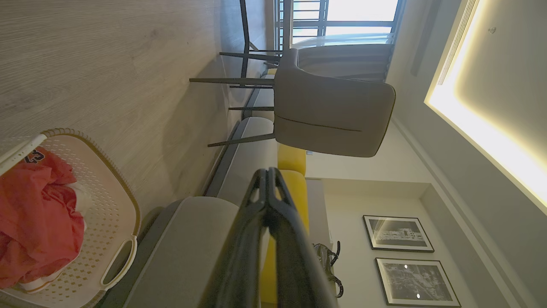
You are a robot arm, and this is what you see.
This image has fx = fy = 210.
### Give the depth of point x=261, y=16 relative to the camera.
About 2.60 m.

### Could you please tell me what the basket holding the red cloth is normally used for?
It is normally used for holding or carrying laundry.

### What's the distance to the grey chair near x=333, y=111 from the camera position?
About 0.96 m.

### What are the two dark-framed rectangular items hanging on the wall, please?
Framed black-and-white pictures

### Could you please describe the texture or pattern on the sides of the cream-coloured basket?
The sides of the basket are covered with many small holes.

